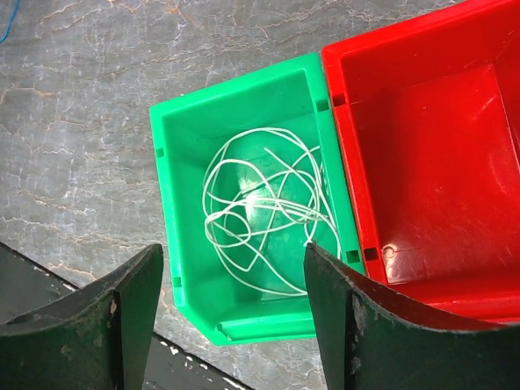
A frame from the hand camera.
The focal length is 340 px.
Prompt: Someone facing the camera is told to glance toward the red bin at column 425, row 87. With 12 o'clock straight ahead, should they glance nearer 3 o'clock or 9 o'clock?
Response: 9 o'clock

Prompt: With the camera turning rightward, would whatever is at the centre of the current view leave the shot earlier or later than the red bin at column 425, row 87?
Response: earlier

